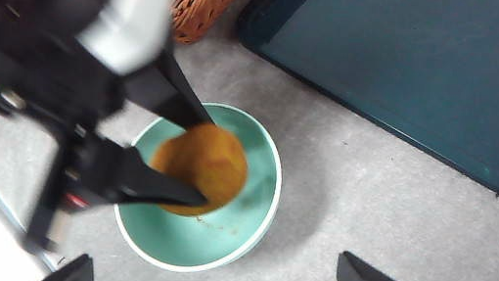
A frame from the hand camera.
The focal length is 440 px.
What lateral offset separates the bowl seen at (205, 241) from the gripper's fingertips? Left by 0.008 meters.
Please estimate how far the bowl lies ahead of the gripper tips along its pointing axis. Roughly 0.181 meters.
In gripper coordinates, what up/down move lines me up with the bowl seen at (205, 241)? Down by 0.103 meters.
